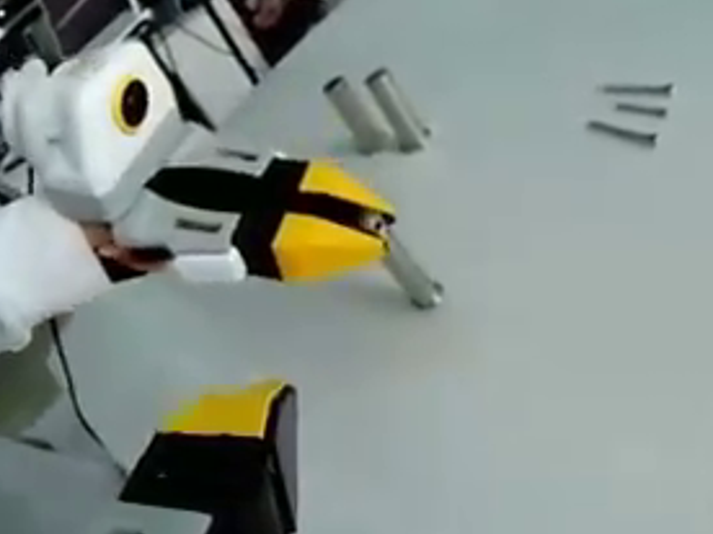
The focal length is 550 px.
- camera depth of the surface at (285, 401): 15.4 cm
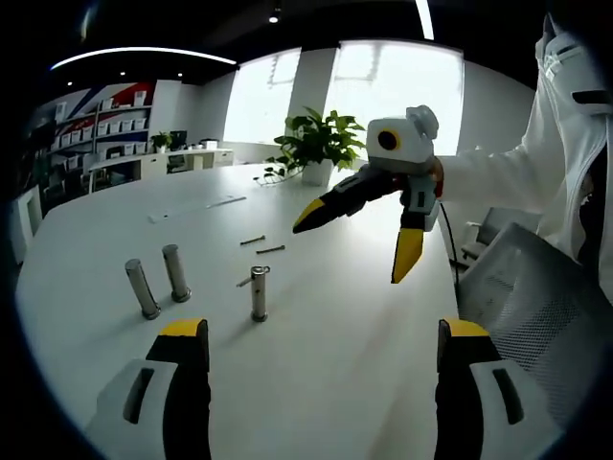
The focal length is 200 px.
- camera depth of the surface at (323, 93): 233.5 cm
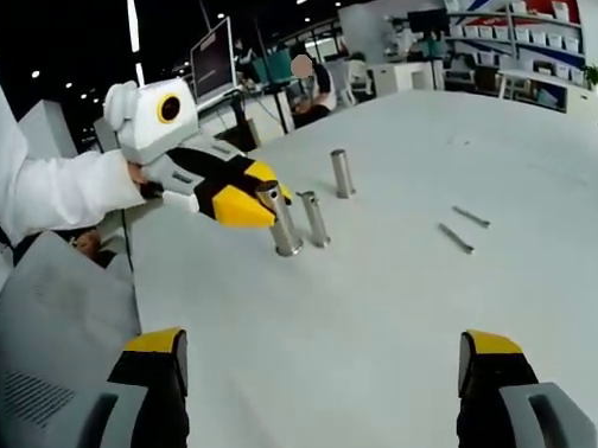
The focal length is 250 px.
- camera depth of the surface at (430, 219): 25.6 cm
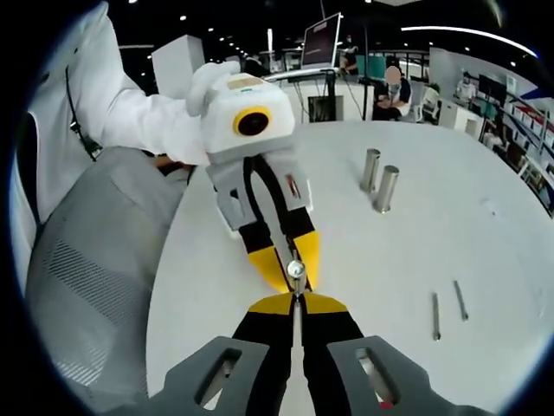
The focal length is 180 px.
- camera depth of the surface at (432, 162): 32.3 cm
